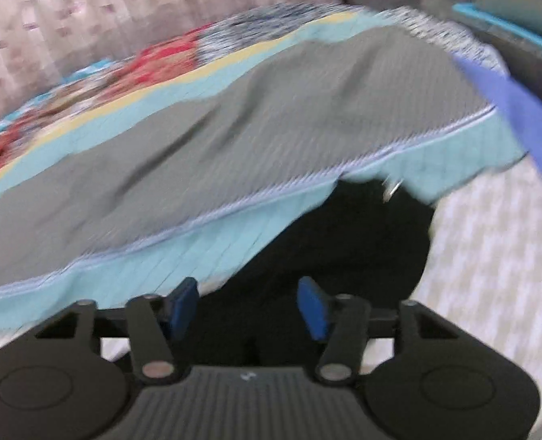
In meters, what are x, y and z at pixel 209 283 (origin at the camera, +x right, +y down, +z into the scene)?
(-0.060, 0.063, 0.292)

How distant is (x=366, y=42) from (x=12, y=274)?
2.256 ft

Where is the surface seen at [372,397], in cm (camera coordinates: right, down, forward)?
(2.0, 3.4, 4.9)

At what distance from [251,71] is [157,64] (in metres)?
0.299

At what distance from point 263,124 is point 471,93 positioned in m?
0.285

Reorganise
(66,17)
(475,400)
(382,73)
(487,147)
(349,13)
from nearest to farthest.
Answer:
(475,400) → (487,147) → (382,73) → (349,13) → (66,17)

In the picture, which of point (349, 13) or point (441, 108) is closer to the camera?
point (441, 108)

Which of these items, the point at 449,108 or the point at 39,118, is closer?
the point at 449,108

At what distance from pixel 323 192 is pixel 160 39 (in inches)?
37.12

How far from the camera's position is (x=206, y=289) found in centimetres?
28.7

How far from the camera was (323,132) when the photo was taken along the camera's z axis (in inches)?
13.75

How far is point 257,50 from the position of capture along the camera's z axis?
42.5 centimetres

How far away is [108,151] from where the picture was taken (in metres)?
0.436

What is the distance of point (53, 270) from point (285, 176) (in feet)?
1.168

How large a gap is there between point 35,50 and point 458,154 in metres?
1.316

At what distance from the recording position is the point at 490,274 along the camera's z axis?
198 mm

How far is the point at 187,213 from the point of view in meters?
0.351

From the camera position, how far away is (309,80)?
1.222 feet

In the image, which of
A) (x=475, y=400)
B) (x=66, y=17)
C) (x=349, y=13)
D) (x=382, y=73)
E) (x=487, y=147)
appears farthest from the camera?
(x=66, y=17)

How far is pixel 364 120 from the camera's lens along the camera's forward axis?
13.45 inches

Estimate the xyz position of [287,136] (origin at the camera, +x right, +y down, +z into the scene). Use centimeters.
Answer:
(2.0, -10.2, 35.7)

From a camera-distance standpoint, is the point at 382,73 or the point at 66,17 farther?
the point at 66,17

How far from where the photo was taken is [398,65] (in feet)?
1.137
